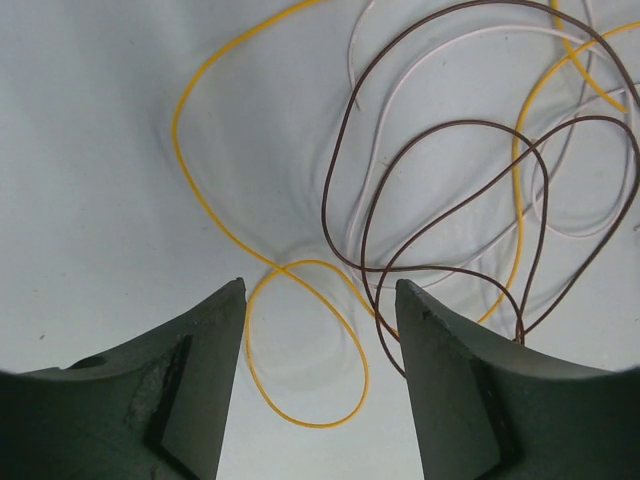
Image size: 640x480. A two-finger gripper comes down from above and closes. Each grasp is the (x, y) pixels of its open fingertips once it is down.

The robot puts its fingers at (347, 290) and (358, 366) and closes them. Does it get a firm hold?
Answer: No

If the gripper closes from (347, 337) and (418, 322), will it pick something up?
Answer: Yes

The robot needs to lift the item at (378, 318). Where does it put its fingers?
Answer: [[345, 333], [418, 319]]

